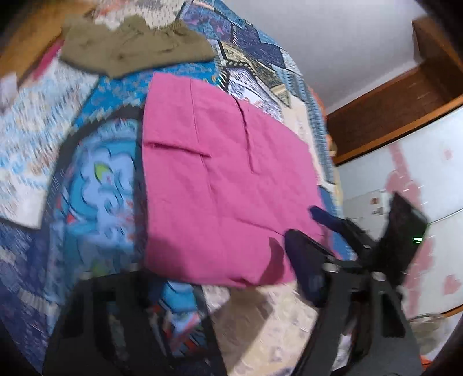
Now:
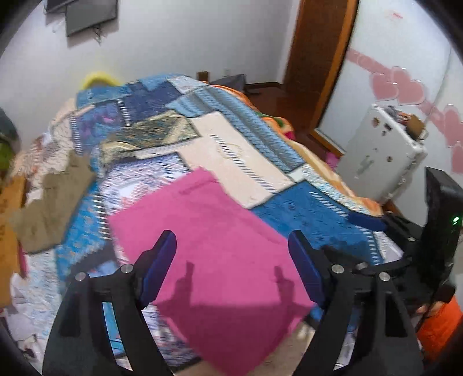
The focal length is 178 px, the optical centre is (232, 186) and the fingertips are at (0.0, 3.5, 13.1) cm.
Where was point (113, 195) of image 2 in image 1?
[238, 87]
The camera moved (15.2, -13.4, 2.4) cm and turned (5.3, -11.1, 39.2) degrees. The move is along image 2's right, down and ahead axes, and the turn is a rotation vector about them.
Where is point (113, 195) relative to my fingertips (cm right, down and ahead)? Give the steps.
In image 1: (238, 87)
Lens distortion: too large to triangulate
Depth ≈ 24.0 cm
Right of the camera ≈ -19.0 cm
Down from the camera ≈ 1.4 cm
From the fingertips = (right, down, depth) − fingertips = (-19.0, 1.4, 24.0) − (0.0, 3.5, 13.1) = (-19.0, -2.1, 10.9) cm
Between the fingers? no
